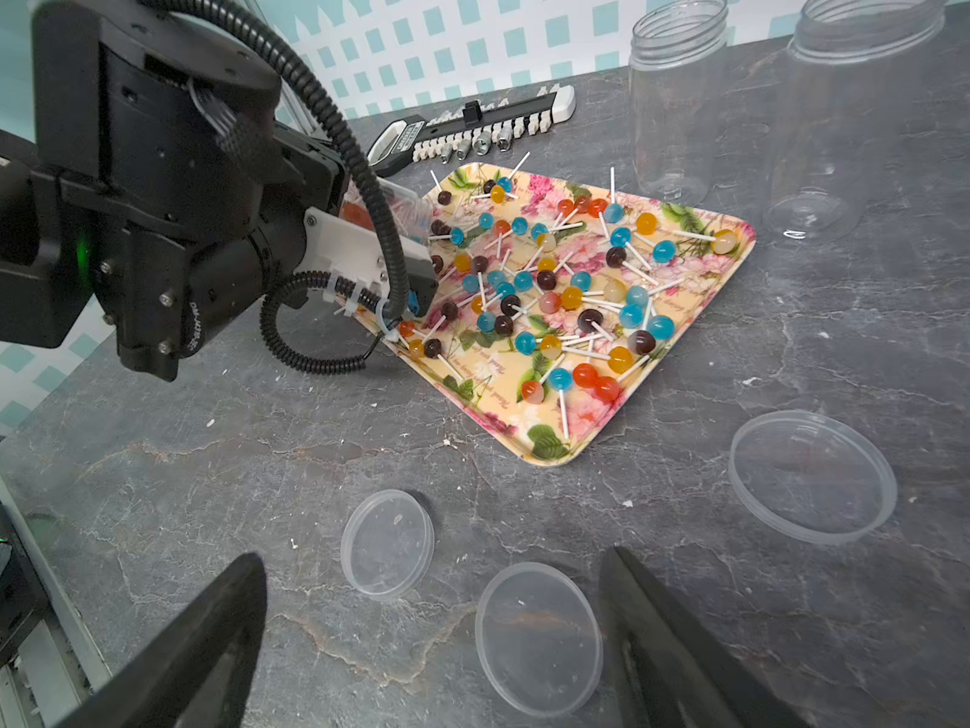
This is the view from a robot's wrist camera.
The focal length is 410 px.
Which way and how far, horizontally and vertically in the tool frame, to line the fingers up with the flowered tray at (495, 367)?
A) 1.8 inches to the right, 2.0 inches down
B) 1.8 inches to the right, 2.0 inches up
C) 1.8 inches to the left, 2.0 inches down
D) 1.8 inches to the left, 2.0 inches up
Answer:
A) 1.8 inches to the right, 2.0 inches down
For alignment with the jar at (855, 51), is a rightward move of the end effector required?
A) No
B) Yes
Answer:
B) Yes
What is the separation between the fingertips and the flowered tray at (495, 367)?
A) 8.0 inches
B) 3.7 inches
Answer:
A) 8.0 inches
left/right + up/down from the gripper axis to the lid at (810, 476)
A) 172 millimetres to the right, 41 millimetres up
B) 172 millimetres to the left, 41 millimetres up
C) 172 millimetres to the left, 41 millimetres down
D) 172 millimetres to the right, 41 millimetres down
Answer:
D) 172 millimetres to the right, 41 millimetres down
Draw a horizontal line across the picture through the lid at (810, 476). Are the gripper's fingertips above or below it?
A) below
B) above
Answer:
A) below
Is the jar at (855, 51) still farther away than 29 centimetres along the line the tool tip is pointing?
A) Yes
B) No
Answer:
B) No
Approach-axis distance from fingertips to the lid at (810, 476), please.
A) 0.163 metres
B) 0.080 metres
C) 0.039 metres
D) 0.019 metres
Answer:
B) 0.080 metres
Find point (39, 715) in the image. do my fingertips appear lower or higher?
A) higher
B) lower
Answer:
A) higher
